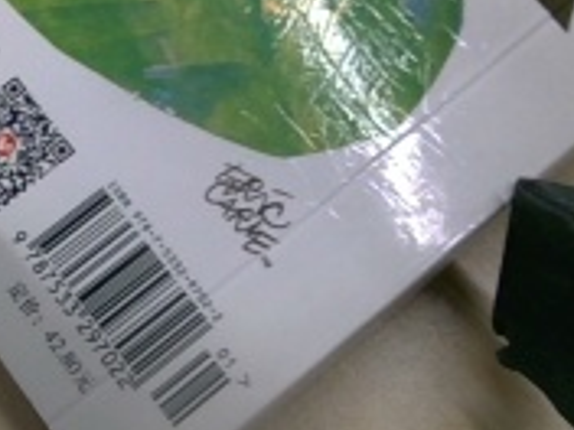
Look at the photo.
> Say the depth of the spot at pixel x=379, y=314. Use centimetres.
9.0
> From the camera, how far is the spot at pixel x=122, y=213, in centimetres?
8.8
> Estimate the true distance between the spot at pixel x=70, y=66 and the spot at pixel x=500, y=359. Use centimetres.
7.7
> How far is it from the spot at pixel x=379, y=314 over to the spot at pixel x=122, y=213, in centimetres?
3.4
> between the spot at pixel x=148, y=138 and the spot at pixel x=500, y=359 which is further from camera
spot at pixel x=500, y=359
> Length of the straight line joining the spot at pixel x=161, y=219 and the spot at pixel x=464, y=278, in centimetres?
5.7
